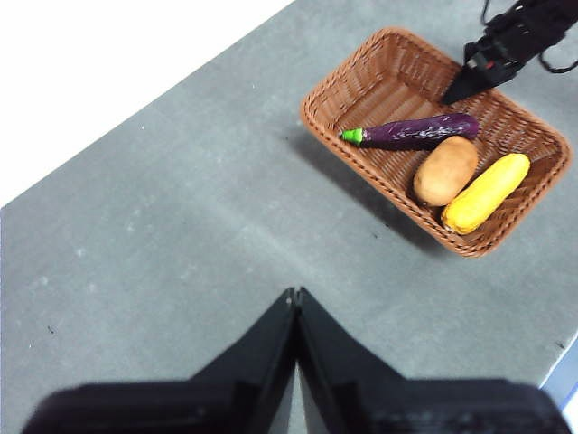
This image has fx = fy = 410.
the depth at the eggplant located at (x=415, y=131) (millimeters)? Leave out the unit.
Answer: 572
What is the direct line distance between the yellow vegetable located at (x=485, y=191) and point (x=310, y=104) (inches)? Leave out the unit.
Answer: 10.1
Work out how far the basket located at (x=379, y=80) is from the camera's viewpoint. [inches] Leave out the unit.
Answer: 26.2
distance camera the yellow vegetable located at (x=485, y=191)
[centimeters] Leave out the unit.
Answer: 51.5
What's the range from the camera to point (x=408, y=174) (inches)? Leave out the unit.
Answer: 23.5
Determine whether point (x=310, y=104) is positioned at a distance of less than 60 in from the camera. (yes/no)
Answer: Yes
